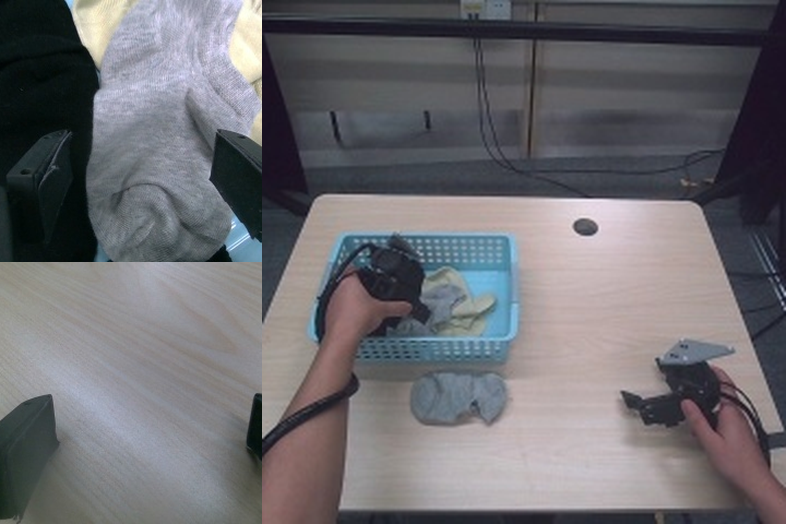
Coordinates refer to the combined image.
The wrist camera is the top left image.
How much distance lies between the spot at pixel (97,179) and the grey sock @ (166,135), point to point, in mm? 41 millimeters.
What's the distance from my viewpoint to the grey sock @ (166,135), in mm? 121 millimeters.
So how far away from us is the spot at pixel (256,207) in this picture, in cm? 7.5 centimeters.
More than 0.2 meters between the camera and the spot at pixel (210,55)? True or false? False.
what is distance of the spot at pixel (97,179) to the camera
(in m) 0.107 meters.
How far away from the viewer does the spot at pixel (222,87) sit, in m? 0.115 meters.
